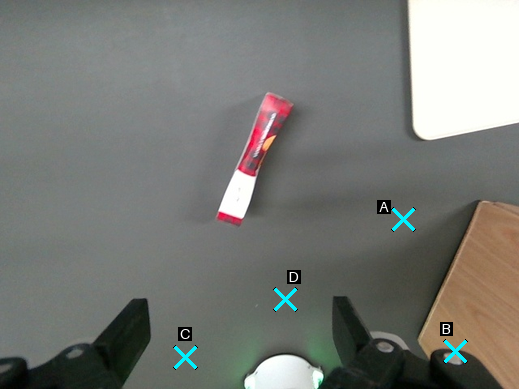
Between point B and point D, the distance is 0.542 meters.
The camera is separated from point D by 0.618 meters.
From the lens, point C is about 0.667 meters away.
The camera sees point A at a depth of 0.563 meters.
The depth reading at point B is 0.098 meters.
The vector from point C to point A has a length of 0.526 meters.
